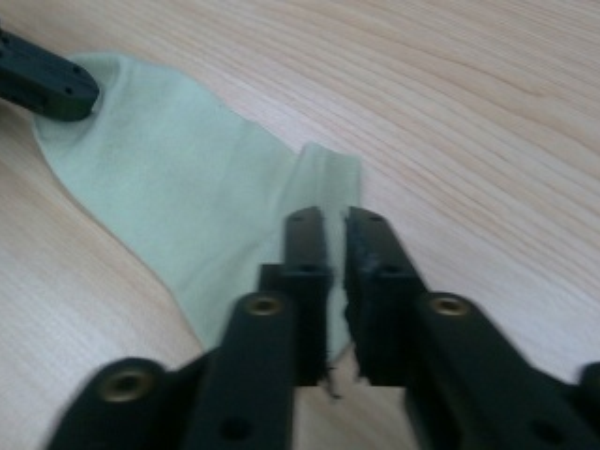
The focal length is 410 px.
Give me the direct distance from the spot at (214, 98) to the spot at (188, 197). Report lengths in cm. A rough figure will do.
Estimated: 6 centimeters.
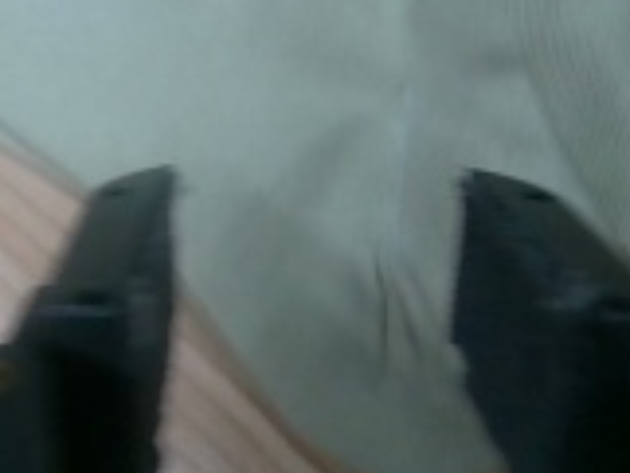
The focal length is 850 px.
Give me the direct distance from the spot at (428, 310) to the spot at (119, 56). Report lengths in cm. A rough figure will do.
Estimated: 7 centimeters.
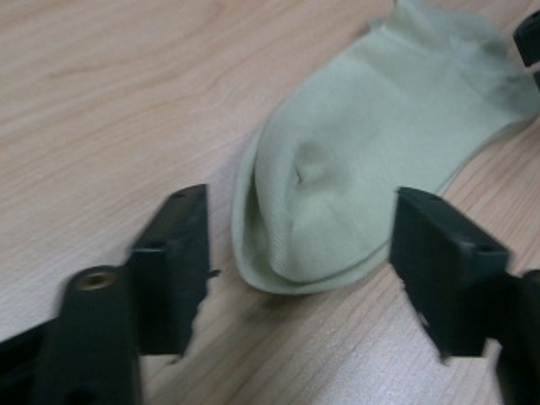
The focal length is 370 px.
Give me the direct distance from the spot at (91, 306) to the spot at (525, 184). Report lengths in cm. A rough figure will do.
Estimated: 20 centimeters.
